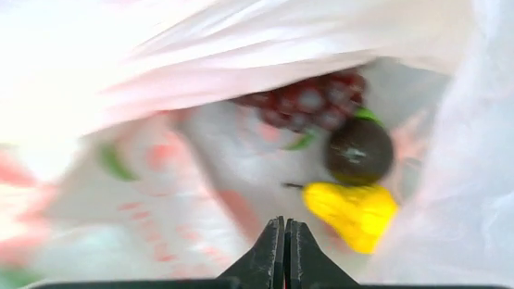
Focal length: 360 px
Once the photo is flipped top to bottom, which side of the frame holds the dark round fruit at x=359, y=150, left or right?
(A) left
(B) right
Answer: B
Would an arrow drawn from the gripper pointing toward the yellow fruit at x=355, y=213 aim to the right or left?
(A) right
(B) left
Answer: A
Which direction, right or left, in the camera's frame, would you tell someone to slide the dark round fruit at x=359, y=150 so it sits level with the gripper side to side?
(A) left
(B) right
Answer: A
